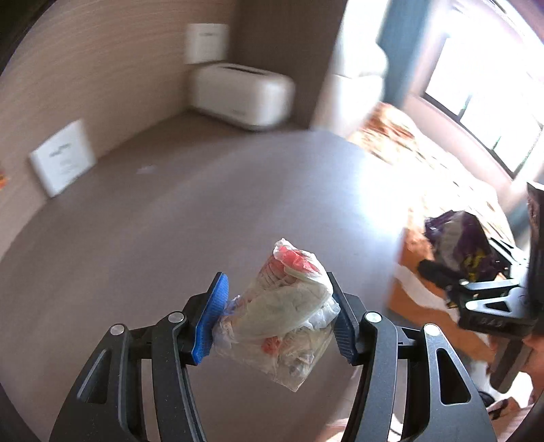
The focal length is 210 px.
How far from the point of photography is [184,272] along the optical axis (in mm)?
180

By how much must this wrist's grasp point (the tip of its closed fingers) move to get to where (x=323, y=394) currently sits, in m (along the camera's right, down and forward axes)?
(0.044, 0.107, 0.002)

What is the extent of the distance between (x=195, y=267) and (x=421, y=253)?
0.77 meters

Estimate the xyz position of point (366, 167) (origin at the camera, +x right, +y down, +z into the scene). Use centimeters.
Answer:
(17.1, -10.9, 34.3)

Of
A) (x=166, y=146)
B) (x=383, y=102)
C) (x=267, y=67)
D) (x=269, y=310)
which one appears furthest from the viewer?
(x=383, y=102)

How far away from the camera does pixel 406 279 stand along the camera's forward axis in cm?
67.9

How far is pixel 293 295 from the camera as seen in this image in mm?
73

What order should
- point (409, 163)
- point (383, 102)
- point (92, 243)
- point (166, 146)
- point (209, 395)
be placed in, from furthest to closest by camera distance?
point (383, 102)
point (409, 163)
point (166, 146)
point (92, 243)
point (209, 395)

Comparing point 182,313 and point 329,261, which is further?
point 329,261

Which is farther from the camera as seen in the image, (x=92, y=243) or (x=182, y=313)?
(x=92, y=243)

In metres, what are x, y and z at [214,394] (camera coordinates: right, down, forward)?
(-0.046, 0.132, 0.122)

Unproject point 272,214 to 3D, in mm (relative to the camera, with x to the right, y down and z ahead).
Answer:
(1, -15, 239)

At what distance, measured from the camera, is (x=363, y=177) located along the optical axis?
1.053 ft

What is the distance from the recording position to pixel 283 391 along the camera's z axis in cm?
13.2

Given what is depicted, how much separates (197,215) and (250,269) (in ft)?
0.28

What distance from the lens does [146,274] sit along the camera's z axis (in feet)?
0.56

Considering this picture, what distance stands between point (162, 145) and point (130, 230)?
0.556 ft

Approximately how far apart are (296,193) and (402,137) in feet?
4.56

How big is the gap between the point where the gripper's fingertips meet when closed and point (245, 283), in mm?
62

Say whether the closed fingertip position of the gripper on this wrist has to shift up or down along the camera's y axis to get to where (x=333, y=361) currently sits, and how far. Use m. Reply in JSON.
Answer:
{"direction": "down", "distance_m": 0.083}

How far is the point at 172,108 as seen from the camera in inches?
12.35

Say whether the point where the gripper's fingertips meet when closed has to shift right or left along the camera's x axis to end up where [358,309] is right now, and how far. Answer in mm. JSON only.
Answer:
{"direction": "right", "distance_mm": 37}

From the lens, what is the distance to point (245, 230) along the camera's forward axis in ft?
0.72

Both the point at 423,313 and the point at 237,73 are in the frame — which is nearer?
the point at 237,73

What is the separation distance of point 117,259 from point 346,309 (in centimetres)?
21.2

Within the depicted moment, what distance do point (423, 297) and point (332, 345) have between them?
0.77 metres

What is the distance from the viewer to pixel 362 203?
11.01 inches
